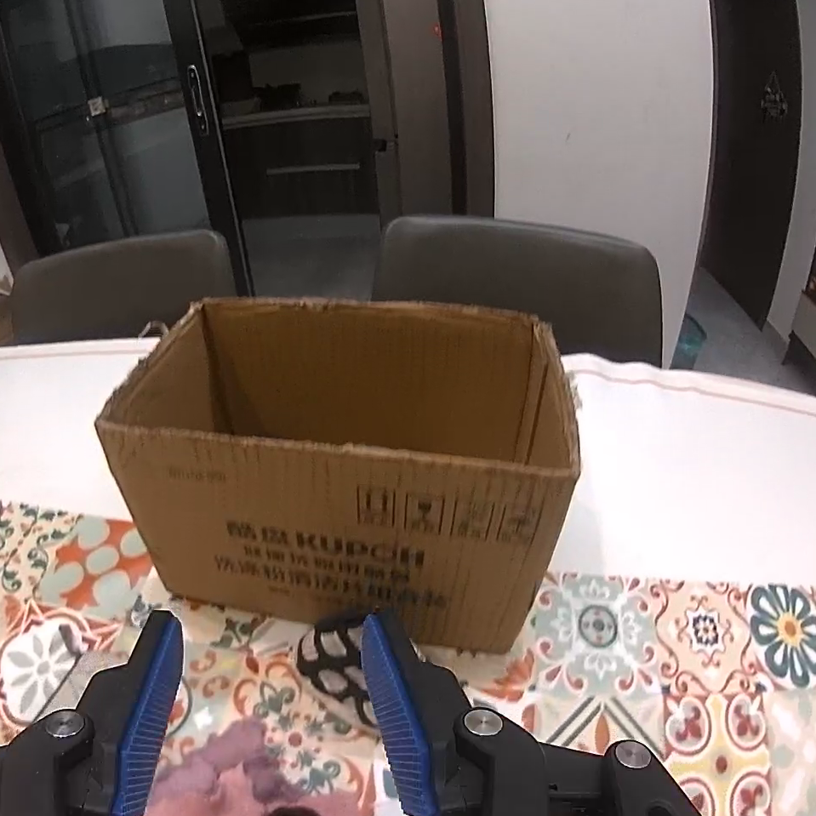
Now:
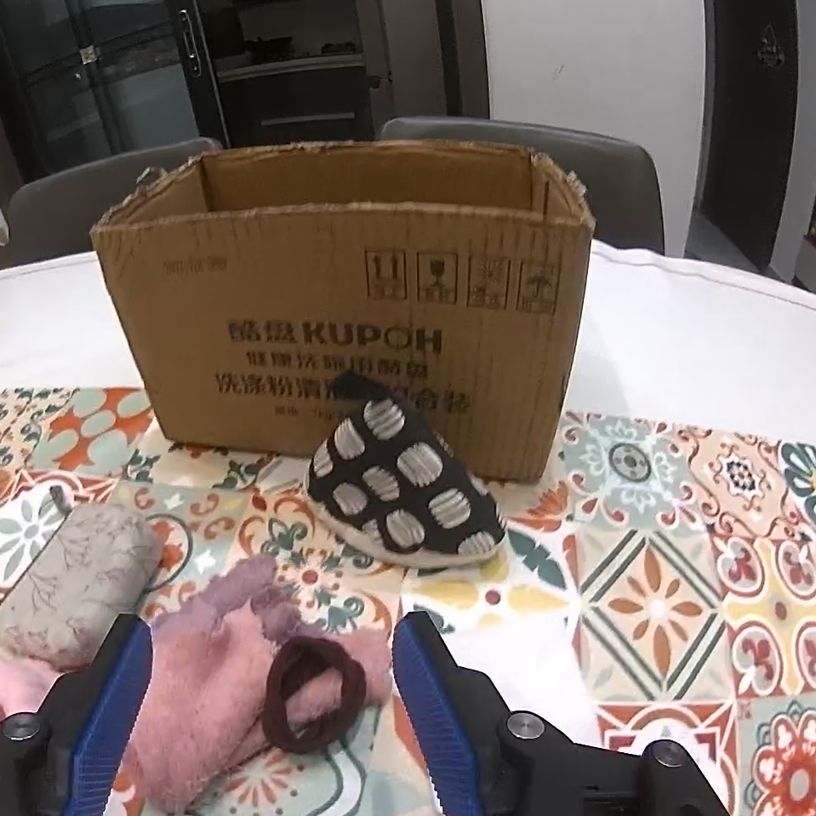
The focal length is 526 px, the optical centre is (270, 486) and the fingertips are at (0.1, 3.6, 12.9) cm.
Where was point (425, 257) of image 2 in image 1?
[413, 498]
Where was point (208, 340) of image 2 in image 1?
[208, 531]
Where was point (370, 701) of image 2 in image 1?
out of view
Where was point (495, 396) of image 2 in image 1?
[471, 599]
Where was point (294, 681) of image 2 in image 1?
out of view
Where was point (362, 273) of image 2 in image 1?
[354, 504]
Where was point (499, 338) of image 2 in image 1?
[478, 560]
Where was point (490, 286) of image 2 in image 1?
[473, 523]
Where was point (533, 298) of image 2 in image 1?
[512, 533]
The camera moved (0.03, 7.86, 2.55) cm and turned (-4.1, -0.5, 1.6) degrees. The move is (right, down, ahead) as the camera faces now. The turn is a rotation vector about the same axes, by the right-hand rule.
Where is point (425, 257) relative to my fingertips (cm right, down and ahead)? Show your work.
In image 1: (413, 498)
Lens distortion: too large to triangulate
Depth ≈ 18.8 cm
Right of the camera ≈ 6.1 cm
Down from the camera ≈ -9.1 cm
Offset = (right, down, depth) - fingertips = (6.1, -9.1, 18.8) - (0.1, 3.6, 12.9) = (6.0, -12.7, 5.9) cm
Would closing now pinch that exact spot? no
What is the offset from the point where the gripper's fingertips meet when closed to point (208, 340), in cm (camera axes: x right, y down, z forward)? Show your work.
In image 1: (208, 531)
Lens distortion: small
Corrected for the turn = (208, 531) rotated by (4.1, 0.5, -1.6) degrees = (214, 495)
Shift in y = 495 - 340 = 155 px
Pixels from centre = 495 - 486 = 9 px
Depth = (focal length * move down - pixels from centre * move ahead) / shift = (526 * 7.86 - 9 * 2.55) / 155 = (4134.36 - 22.95) / 155 = 4111.41 / 155 = 26.5 cm
Right of the camera ≈ -3.2 cm
Down from the camera ≈ -7.6 cm
Offset = (right, down, depth) - fingertips = (-3.2, -7.6, 26.5) - (0.1, 3.6, 12.9) = (-3.3, -11.2, 13.6) cm
Would closing now pinch that exact spot? no
